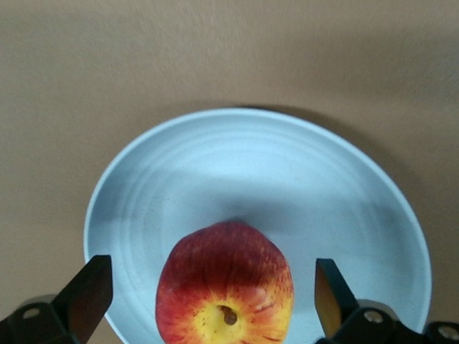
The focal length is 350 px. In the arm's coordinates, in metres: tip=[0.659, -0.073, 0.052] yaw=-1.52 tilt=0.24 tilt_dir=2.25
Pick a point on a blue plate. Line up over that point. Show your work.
Blue plate: at (260, 172)
Spot straight below the gripper: (214, 278)
Error right in the picture ≈ 0.016 m
Error up in the picture ≈ 0.040 m
Picture right, in the arm's axes = (cos(yaw), sin(yaw)) = (cos(-1.52), sin(-1.52)) = (0.051, -0.999)
Picture up, in the arm's axes = (-sin(yaw), cos(yaw)) = (0.999, 0.051)
Move = error right · picture right + error up · picture up = 0.016 · (0.051, -0.999) + 0.040 · (0.999, 0.051) = (0.041, -0.014) m
New position = tip + move = (0.659, -0.073) + (0.041, -0.014) = (0.700, -0.087) m
Length of the move = √(0.041² + (-0.014)²) = 0.043 m
Lined up before the move (within 0.02 m)? 0.043 ≥ 0.02, so no
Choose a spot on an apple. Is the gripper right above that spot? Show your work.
Apple: at (224, 292)
Spot straight below the gripper: (214, 278)
Error right in the picture ≈ 0.007 m
Error up in the picture ≈ 0.000 m
Picture right, in the arm's axes = (cos(yaw), sin(yaw)) = (cos(-1.52), sin(-1.52)) = (0.051, -0.999)
Picture up, in the arm's axes = (-sin(yaw), cos(yaw)) = (0.999, 0.051)
Move = error right · picture right + error up · picture up = 0.007 · (0.051, -0.999) + 0.000 · (0.999, 0.051) = (0.000, -0.007) m
New position = tip + move = (0.659, -0.073) + (0.000, -0.007) = (0.659, -0.080) m
Length of the move = √(0.000² + (-0.007)²) = 0.007 m
Lined up (within 0.02 m)? 0.007 < 0.02, so yes
